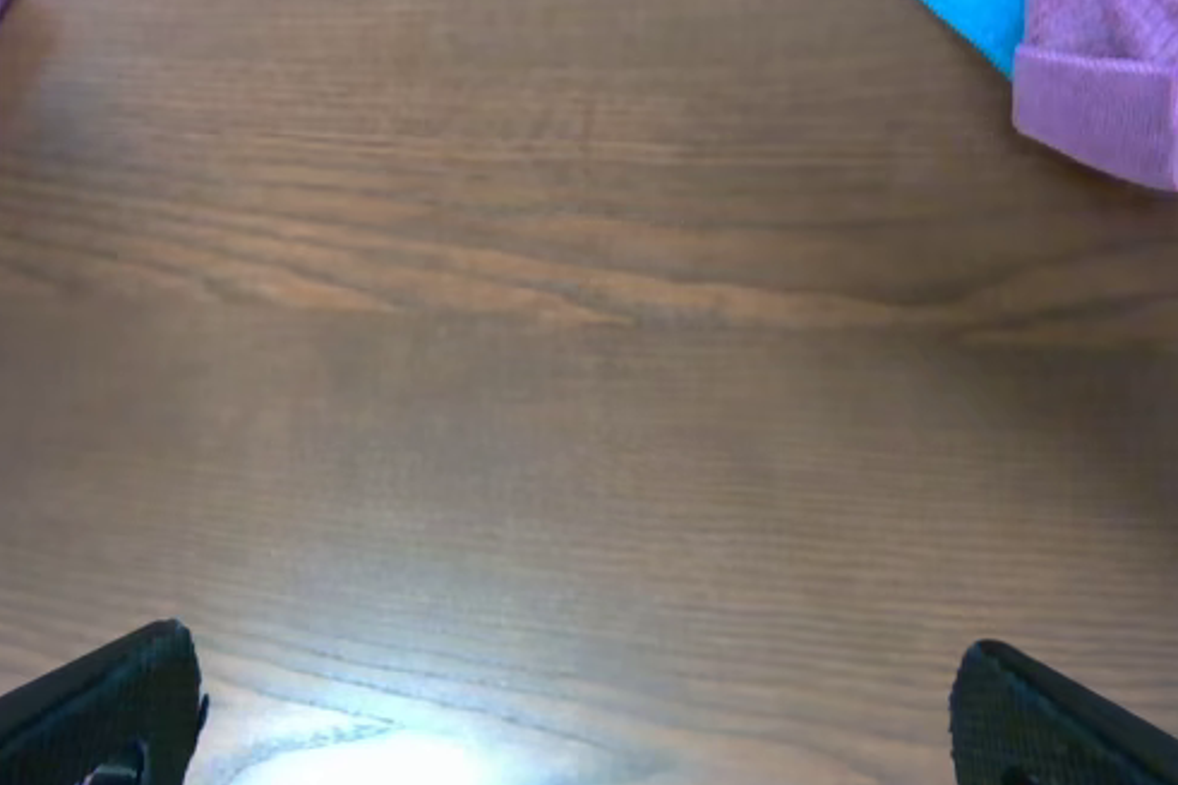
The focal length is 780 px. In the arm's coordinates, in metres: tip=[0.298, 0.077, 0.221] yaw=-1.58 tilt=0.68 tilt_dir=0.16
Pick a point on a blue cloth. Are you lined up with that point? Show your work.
Blue cloth: at (987, 15)
Going straight down, the gripper lands at: (652, 632)
Gap right in the picture ≈ 0.157 m
Gap up in the picture ≈ 0.267 m
Picture right, in the arm's axes = (cos(yaw), sin(yaw)) = (cos(-1.58), sin(-1.58)) = (-0.009, -1.000)
Picture up, in the arm's axes = (-sin(yaw), cos(yaw)) = (1.000, -0.009)
Move = gap right * picture right + gap up * picture up = 0.157 * (-0.009, -1.000) + 0.267 * (1.000, -0.009) = (0.266, -0.159) m
Goal = tip + move = (0.298, 0.077) + (0.266, -0.159) = (0.564, -0.082) m
Length of the move = sqrt(0.266^2 + (-0.159)^2) = 0.310 m
Lined up (within 0.02 m)? 0.310 >= 0.02, so no
